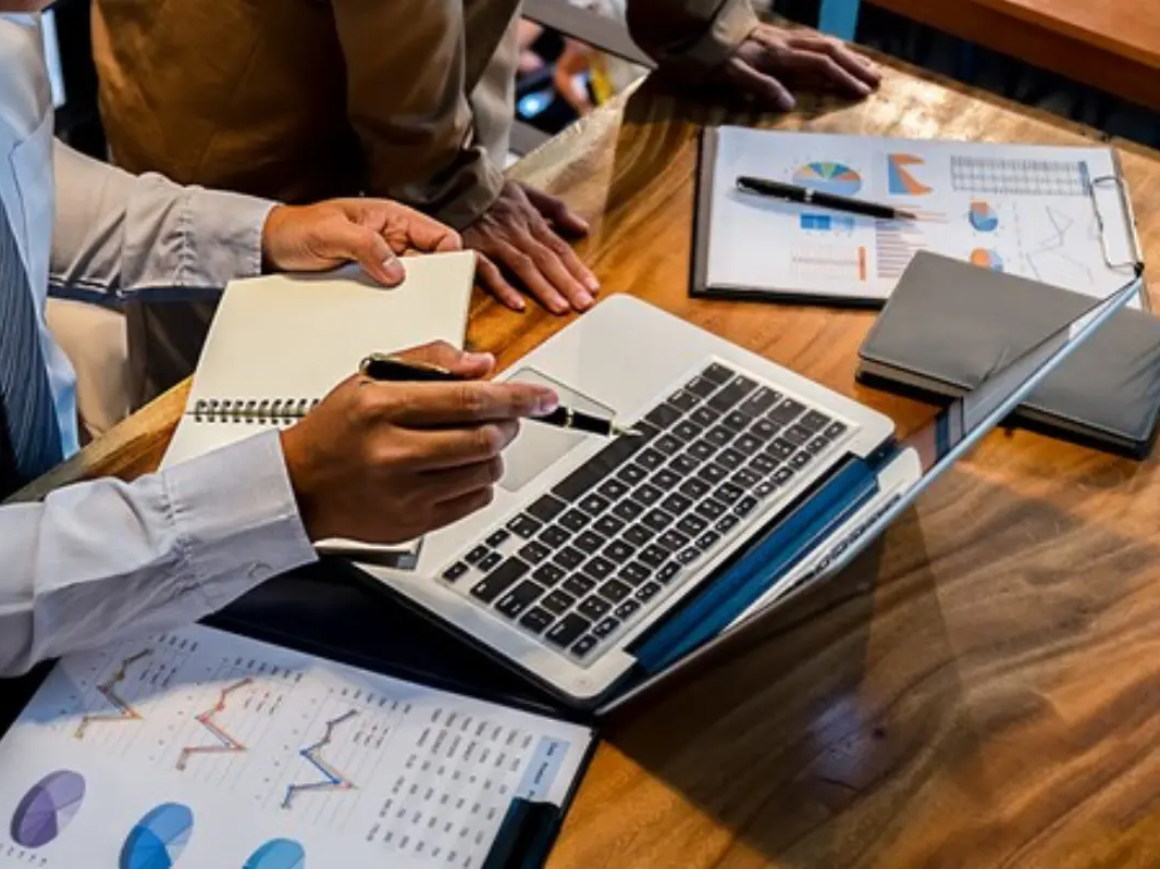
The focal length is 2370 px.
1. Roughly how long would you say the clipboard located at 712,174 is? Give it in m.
0.29
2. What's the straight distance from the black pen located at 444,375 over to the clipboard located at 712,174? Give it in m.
0.43
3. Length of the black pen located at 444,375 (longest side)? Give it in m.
0.15
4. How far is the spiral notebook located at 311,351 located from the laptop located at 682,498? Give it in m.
0.25
